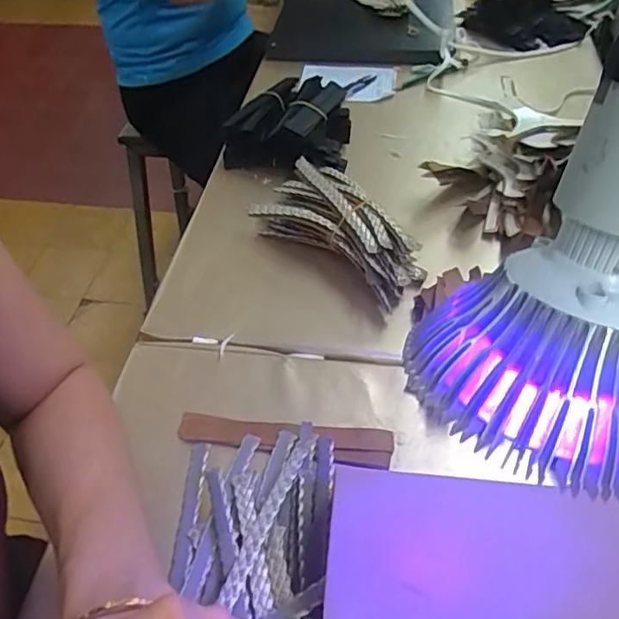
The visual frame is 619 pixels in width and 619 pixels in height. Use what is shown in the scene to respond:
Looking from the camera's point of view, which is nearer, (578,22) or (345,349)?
(345,349)

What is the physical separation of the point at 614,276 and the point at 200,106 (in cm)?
95.4

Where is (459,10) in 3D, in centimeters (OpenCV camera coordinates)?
(24.1, -47.8, 90.8)

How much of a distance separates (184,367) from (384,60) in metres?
0.597

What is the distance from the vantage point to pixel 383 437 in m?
0.449

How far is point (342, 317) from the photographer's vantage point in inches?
21.31

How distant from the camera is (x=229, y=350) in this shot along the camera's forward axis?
20.28 inches

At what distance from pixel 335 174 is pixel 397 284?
0.556 ft

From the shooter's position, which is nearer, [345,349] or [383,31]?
[345,349]

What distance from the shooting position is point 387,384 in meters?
0.483

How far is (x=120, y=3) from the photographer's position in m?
0.926

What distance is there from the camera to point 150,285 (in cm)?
136.5

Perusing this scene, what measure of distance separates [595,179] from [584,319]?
0.037m

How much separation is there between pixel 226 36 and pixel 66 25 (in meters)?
1.878

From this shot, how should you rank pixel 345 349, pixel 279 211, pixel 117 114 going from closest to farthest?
pixel 345 349, pixel 279 211, pixel 117 114

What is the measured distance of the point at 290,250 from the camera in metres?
0.604

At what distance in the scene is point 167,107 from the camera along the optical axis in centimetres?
102.8

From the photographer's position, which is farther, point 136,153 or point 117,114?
point 117,114

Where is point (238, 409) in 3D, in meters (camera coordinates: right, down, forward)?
(-0.059, 0.083, 0.473)

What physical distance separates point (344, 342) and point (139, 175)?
2.702 feet

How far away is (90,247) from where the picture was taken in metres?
1.533

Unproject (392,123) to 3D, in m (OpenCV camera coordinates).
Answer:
(0.112, -0.251, 0.766)

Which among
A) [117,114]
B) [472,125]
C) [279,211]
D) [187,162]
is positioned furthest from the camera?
[117,114]
